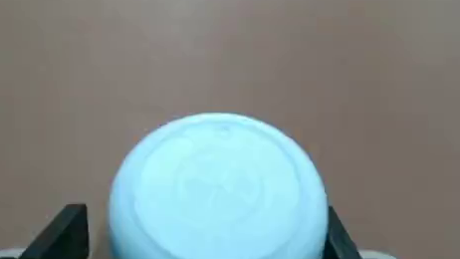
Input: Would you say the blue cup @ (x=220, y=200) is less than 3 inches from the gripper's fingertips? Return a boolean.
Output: true
